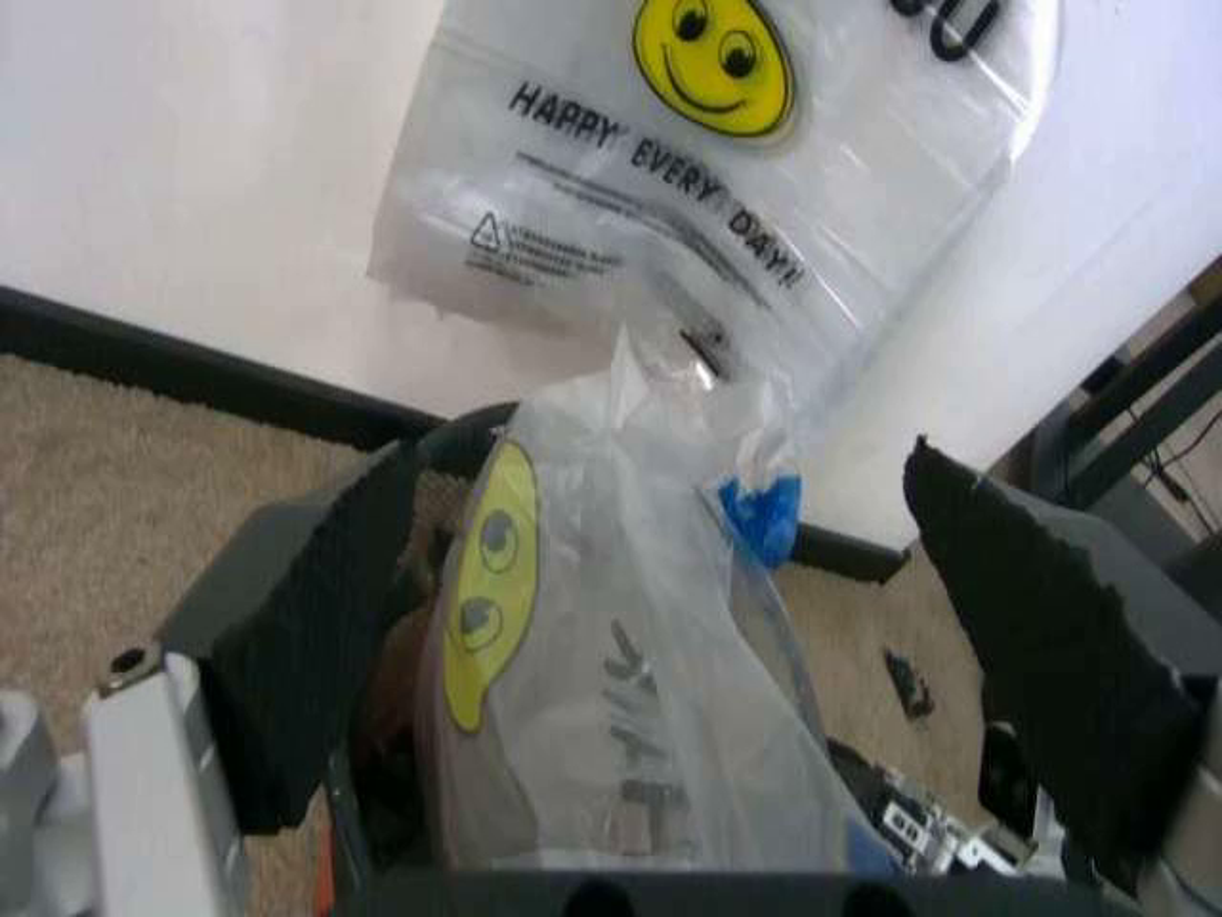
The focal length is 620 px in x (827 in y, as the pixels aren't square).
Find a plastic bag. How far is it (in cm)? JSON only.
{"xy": [770, 163], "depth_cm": 39.5}
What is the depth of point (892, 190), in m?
0.37
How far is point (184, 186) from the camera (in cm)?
41.0
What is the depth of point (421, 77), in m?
0.30
